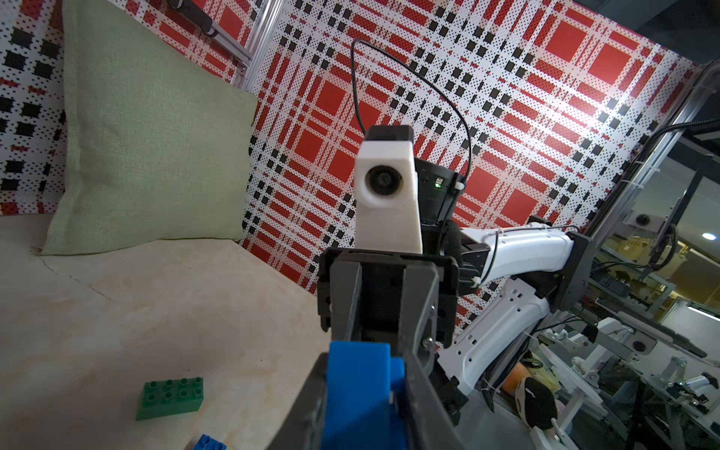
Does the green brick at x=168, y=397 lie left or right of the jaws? Left
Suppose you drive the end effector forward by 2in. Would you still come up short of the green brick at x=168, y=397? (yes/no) Yes
